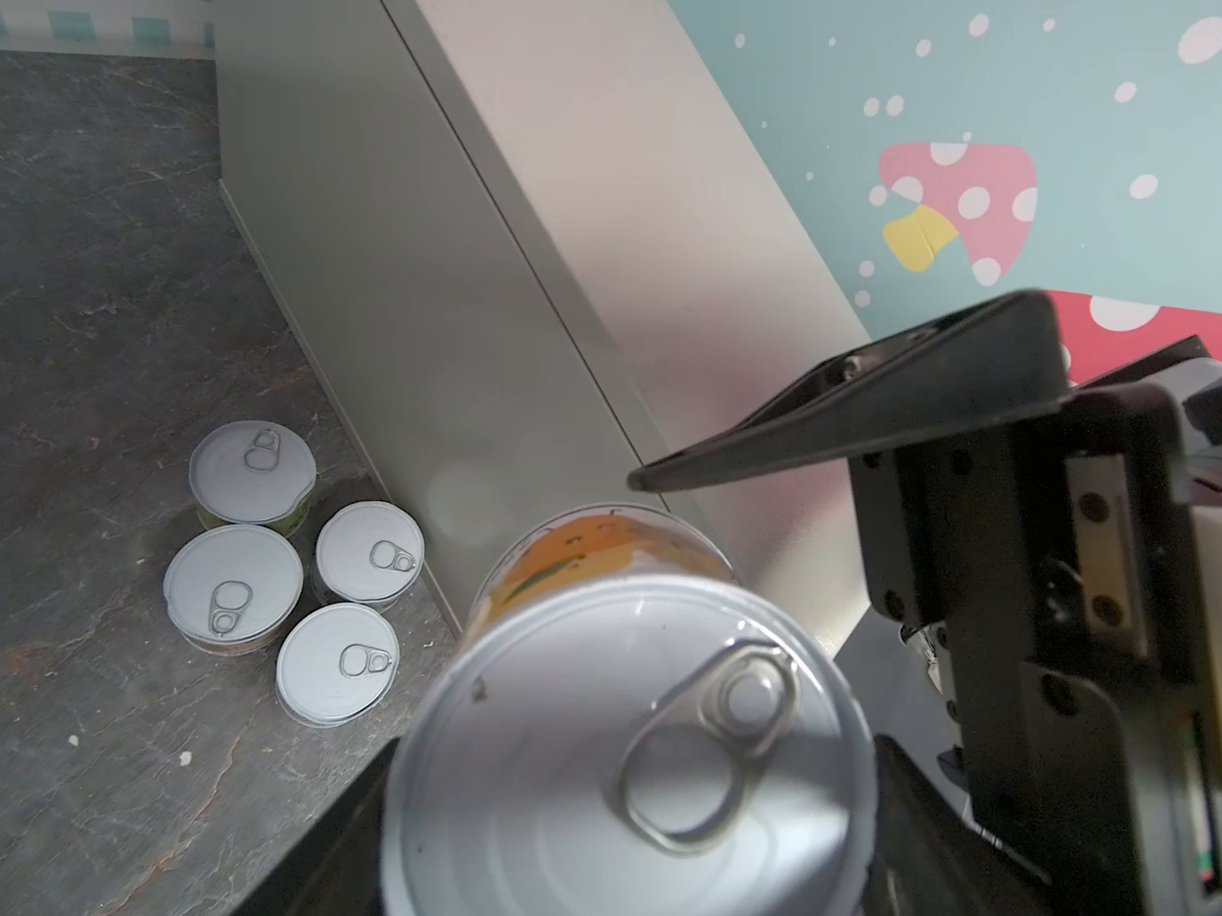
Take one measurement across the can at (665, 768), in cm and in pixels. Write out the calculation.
Real size ≈ 6.9 cm
Endpoints: (391, 768), (874, 768)
Size in pixels = 874 - 391 = 483 px
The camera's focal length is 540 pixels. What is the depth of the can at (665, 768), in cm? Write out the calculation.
Depth = focal length × real size / size in pixels = 540 × 6.9 / 483 = 7.7 cm
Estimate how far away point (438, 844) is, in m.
0.072
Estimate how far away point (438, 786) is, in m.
0.072
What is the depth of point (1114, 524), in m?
0.105
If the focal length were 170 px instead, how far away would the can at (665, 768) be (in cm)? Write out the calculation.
Depth = focal length × real size / size in pixels = 170 × 6.9 / 483 = 2.4 cm
